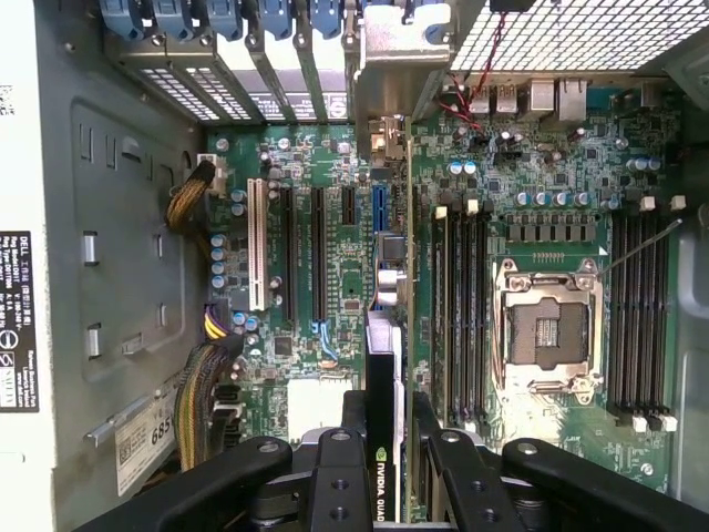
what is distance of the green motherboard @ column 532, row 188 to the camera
I'd say 29.4 centimeters.
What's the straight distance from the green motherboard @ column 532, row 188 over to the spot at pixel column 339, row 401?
It's about 19.5 centimeters.
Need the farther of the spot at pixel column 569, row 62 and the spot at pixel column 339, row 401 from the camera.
Probably the spot at pixel column 339, row 401.
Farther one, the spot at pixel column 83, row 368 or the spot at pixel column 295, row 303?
The spot at pixel column 295, row 303, I'd say.
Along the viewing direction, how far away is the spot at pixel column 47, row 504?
Somewhere near 16.0 centimeters.
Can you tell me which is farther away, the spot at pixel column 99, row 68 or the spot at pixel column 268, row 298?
The spot at pixel column 268, row 298 sits farther back.
